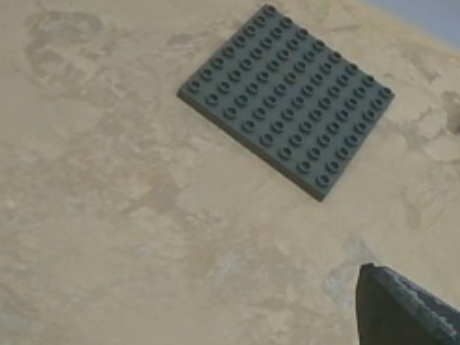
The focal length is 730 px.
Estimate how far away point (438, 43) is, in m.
0.638
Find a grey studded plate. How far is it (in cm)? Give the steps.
Location: (285, 94)
Opposite edges: (221, 48), (358, 148)
Apparent size = √((358 - 221)² + (148 - 48)²) = 170 px
True size ≈ 12.5 cm
Depth = focal length × true size / apparent size = 730 × 12.5 / 170 = 53.7 cm
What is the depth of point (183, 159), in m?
0.492
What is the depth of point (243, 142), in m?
0.512
